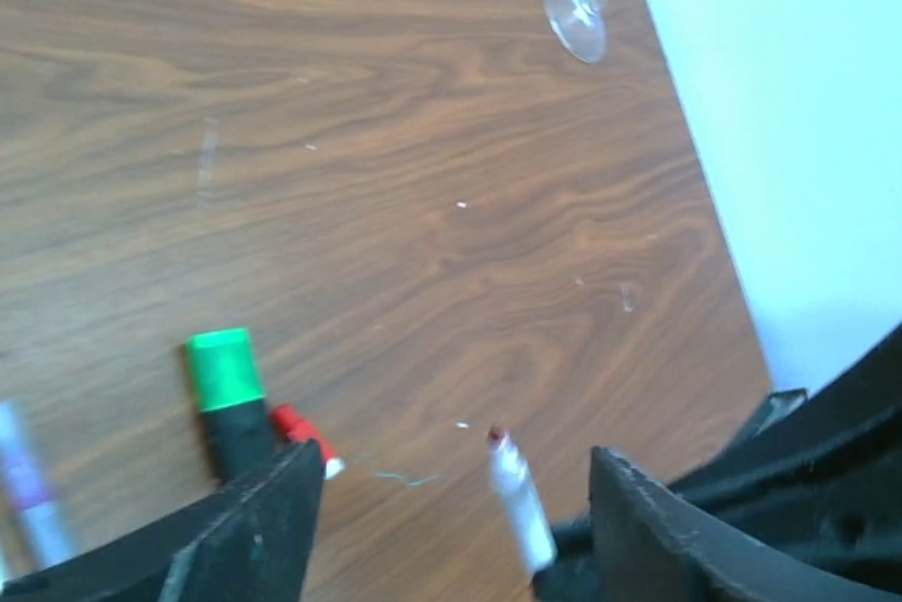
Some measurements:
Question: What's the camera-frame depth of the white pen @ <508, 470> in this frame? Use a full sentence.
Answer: The distance from the camera to the white pen @ <508, 470> is 0.15m.

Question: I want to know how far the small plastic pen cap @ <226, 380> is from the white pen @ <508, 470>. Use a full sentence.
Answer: Going straight from the small plastic pen cap @ <226, 380> to the white pen @ <508, 470> covers 0.16m.

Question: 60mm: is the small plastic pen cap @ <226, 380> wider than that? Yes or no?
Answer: No

